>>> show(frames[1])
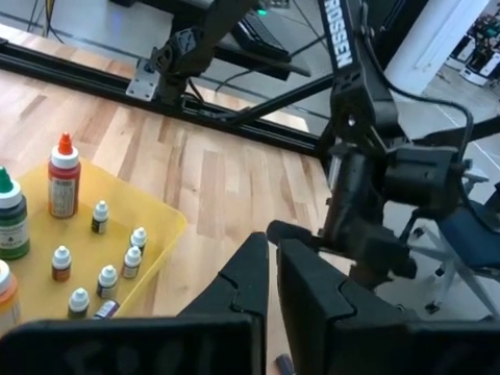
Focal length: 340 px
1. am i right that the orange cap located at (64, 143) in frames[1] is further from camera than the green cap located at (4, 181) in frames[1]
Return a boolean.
true
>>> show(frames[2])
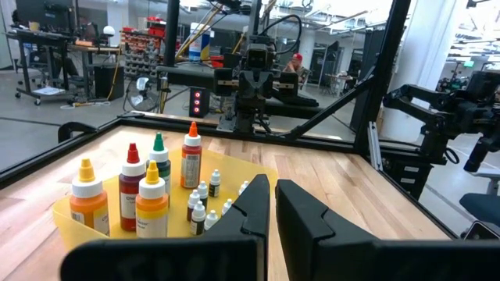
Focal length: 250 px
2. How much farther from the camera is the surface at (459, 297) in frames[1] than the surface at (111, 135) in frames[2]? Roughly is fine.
1.3 m
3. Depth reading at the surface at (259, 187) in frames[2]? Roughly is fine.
0.1 m
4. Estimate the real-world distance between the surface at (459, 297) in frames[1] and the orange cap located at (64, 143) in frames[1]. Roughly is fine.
2.2 m
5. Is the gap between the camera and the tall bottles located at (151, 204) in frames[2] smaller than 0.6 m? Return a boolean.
true
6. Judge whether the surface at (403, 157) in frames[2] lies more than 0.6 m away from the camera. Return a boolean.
true
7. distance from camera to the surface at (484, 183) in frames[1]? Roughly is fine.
2.1 m
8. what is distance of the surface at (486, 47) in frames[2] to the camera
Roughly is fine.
3.4 m
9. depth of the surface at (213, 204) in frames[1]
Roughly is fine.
0.6 m
